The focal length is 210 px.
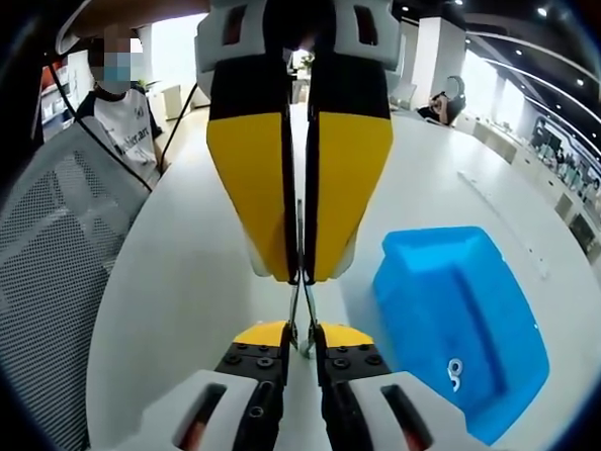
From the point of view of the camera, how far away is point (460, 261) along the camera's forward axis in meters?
0.170

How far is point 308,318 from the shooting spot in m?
0.148

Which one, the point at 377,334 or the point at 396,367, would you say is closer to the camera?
the point at 396,367

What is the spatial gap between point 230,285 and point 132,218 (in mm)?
185

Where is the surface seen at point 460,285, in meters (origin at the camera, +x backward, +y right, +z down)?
(-0.162, 0.158, 0.059)

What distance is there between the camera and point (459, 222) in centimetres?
23.8

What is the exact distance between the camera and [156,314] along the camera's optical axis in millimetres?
134

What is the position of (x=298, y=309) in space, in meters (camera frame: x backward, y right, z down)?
(-0.153, -0.001, 0.064)

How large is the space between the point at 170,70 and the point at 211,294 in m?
4.255

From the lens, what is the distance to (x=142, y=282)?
0.153 metres

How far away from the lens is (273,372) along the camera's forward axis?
0.205 ft

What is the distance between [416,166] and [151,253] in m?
0.433

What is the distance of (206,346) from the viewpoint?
0.408 feet

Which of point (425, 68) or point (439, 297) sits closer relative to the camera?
point (439, 297)

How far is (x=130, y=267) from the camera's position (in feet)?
0.533

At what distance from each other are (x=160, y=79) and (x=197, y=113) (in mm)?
1069

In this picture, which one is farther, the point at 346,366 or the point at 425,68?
the point at 425,68
